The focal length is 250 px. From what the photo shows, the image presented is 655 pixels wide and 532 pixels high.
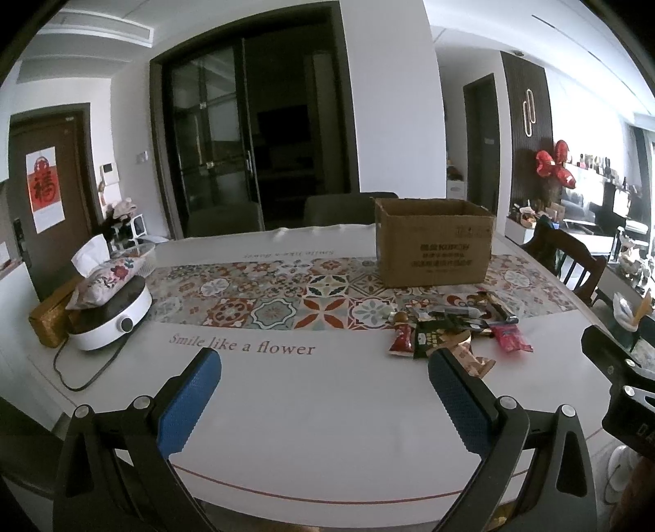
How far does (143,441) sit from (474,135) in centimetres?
418.3

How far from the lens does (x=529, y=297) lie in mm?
404

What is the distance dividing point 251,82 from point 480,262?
1928 millimetres

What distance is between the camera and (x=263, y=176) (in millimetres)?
1760

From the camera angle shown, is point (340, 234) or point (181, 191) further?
point (181, 191)

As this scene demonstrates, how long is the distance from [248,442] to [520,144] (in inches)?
127.60

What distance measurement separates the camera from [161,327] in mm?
438

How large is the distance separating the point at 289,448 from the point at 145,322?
0.439m

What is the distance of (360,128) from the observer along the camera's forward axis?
139.9 cm

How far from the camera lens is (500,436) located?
0.048 metres

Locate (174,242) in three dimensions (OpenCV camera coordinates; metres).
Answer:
(-0.688, -0.162, 0.999)

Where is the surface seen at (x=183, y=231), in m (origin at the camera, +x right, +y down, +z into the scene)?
(-1.204, -0.396, 1.884)

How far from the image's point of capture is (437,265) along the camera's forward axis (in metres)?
0.462

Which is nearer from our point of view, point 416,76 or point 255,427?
point 255,427

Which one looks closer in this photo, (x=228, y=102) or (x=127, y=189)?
(x=228, y=102)

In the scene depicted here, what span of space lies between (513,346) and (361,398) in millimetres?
237

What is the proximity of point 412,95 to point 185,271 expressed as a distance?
1642 mm

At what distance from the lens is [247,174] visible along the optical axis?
1.702 metres

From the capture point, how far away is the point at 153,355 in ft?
1.192

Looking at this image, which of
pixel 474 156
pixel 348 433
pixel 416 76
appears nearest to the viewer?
pixel 348 433

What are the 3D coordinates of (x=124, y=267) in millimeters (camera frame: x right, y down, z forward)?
(-483, -23, 467)

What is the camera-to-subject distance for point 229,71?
1339mm

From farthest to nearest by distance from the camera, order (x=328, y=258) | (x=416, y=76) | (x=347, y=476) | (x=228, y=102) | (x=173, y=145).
(x=173, y=145) → (x=228, y=102) → (x=416, y=76) → (x=328, y=258) → (x=347, y=476)
